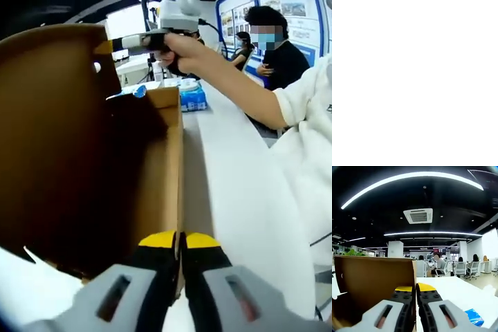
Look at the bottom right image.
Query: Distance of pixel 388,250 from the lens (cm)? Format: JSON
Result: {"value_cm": 484.6}
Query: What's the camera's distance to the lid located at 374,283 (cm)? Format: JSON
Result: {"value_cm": 12.3}
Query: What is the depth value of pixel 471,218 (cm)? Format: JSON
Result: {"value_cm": 233.2}
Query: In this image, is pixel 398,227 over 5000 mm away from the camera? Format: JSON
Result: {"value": false}
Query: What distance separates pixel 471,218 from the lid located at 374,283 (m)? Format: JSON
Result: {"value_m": 3.731}
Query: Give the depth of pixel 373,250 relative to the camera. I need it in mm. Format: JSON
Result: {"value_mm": 4824}
